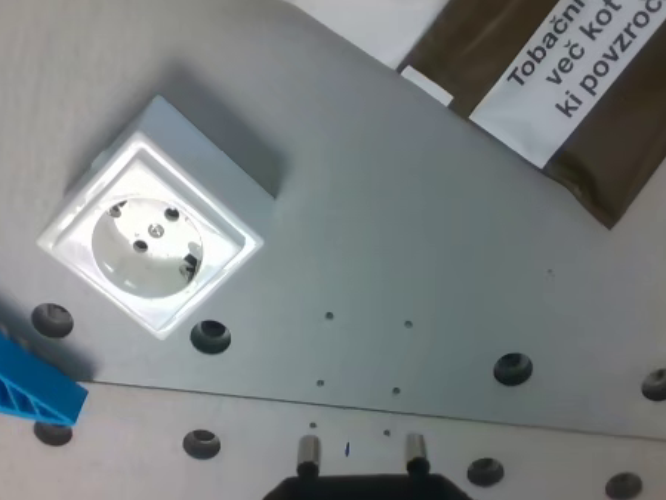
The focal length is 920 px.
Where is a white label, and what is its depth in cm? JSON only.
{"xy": [616, 5], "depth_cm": 32.8}
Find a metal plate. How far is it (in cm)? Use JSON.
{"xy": [11, 68], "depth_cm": 34.8}
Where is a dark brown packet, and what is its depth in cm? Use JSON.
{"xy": [613, 153], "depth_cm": 34.4}
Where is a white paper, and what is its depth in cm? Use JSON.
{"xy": [379, 5], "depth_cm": 33.2}
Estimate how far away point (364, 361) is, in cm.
41.1
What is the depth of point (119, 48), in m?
0.346
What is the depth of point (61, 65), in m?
0.348
